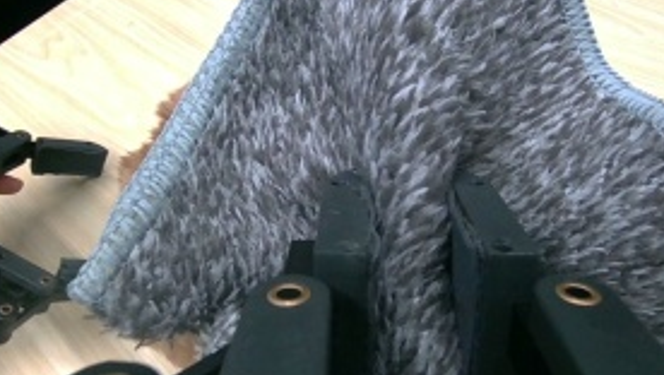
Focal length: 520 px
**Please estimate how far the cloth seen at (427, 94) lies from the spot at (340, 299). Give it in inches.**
approx 1.7 inches

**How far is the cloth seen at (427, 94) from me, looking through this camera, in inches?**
It's about 3.8 inches away.

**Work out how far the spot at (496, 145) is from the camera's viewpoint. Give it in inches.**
About 4.3 inches from the camera.

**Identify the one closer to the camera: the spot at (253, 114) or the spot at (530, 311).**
The spot at (530, 311) is closer.

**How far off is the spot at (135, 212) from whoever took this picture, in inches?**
It's 3.8 inches away.

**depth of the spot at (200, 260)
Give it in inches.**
Somewhere near 3.9 inches.

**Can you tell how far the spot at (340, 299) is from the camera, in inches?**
Its depth is about 3.0 inches.

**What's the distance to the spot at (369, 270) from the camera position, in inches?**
Close to 3.0 inches.

